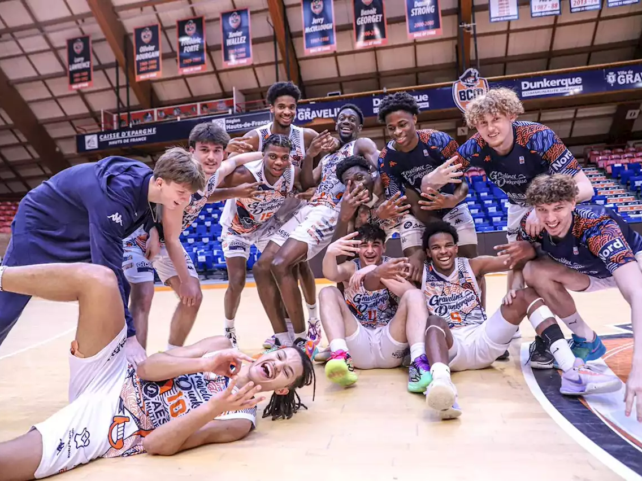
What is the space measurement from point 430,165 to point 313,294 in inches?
66.8

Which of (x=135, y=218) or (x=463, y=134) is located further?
(x=463, y=134)

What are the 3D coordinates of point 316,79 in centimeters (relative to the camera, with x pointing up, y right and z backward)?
(521, -16, -1516)

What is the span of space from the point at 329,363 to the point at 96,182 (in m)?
1.61

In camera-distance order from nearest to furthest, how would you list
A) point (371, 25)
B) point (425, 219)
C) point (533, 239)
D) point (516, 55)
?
point (533, 239) < point (425, 219) < point (371, 25) < point (516, 55)

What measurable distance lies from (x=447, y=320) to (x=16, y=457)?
256 centimetres

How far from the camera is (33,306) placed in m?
8.73

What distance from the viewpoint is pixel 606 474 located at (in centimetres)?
171

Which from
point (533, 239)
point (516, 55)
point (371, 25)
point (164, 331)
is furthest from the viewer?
point (516, 55)

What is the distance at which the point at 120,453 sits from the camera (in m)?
2.02

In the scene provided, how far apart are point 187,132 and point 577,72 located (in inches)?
413

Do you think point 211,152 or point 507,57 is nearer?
point 211,152

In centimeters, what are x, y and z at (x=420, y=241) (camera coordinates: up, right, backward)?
(-1, 80, -379)

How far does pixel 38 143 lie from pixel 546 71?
55.4 ft

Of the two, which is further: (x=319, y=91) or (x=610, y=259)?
(x=319, y=91)

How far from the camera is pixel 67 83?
52.0 ft

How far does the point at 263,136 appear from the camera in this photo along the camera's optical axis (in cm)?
424

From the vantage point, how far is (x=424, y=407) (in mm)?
2547

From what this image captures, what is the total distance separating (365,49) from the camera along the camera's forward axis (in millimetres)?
14227

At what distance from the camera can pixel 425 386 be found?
2642 mm

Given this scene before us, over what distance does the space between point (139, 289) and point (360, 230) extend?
168cm

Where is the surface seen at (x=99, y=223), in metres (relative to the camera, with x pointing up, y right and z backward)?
(0.08, -1.02, -2.13)

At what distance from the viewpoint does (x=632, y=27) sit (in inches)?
528
